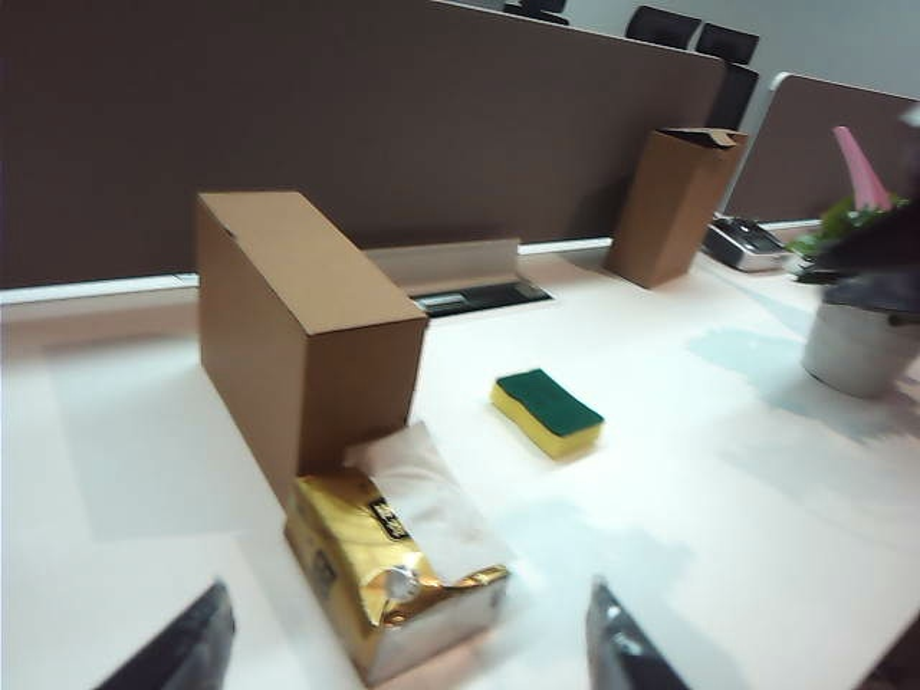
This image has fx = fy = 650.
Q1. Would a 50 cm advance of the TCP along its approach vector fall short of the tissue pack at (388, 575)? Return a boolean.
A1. False

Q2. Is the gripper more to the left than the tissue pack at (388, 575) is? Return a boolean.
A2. False

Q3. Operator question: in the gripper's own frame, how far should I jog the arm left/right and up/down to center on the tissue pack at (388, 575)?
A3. Left by 4.4 cm, down by 23.8 cm

